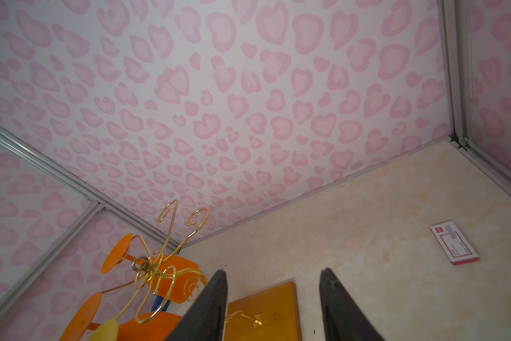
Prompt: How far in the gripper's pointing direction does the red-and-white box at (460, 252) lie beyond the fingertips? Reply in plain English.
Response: Still 0.186 m.

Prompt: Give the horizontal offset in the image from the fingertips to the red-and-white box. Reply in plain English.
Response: Best guess: 0.341 m right.

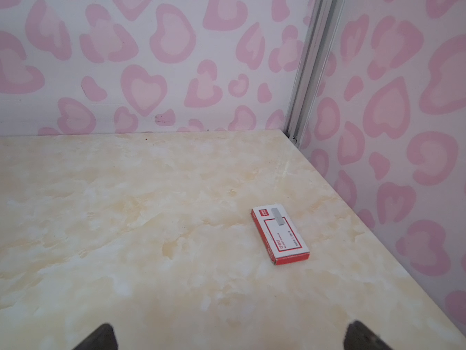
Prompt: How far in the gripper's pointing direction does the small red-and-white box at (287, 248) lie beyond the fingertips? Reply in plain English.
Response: Still 0.133 m.

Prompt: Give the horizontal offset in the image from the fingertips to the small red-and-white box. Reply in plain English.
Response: Best guess: 0.059 m right.

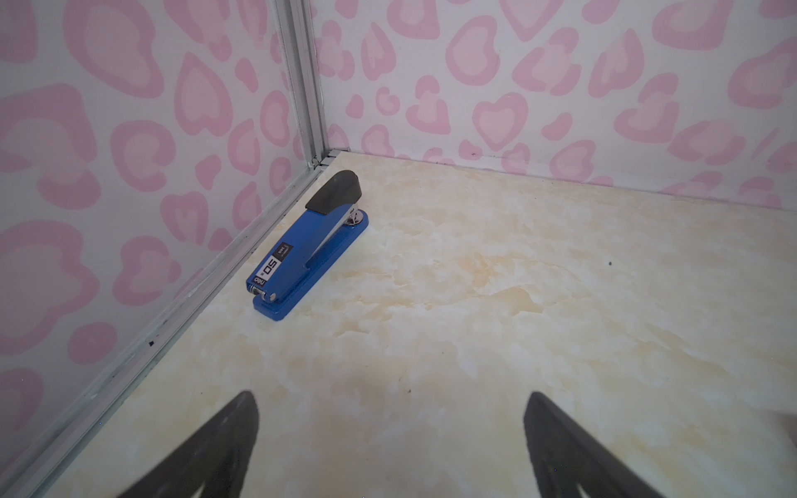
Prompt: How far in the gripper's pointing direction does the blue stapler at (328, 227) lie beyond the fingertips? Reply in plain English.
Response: Still 0.187 m.

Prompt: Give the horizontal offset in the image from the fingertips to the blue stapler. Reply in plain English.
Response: Best guess: 0.059 m left.

